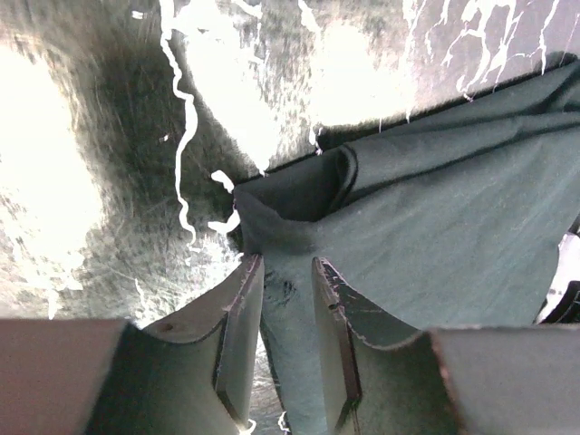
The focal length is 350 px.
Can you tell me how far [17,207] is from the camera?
4.73 inches

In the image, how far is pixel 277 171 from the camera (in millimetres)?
154

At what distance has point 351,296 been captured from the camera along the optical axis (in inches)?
3.93

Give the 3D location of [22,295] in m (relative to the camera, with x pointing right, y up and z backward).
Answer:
(-0.105, -0.029, -0.136)

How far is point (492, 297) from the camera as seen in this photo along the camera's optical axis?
0.964 ft

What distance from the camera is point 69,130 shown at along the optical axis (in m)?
0.115

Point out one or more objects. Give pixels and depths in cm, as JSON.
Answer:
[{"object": "black shirt", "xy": [435, 209], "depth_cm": 19.8}]

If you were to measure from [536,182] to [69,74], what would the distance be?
262mm

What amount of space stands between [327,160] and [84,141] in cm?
9.5

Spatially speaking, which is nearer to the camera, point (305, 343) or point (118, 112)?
point (118, 112)

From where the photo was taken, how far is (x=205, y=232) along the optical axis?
0.155 meters

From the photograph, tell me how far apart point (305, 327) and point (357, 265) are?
0.045 metres

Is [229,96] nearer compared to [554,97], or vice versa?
[229,96]

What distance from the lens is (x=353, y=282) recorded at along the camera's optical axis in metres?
0.202

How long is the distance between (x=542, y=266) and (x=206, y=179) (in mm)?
307

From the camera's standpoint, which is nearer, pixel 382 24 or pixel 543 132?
pixel 382 24

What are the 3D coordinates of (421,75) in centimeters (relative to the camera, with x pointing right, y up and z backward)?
(5.9, 6.6, -15.9)

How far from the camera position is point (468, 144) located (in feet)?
0.609
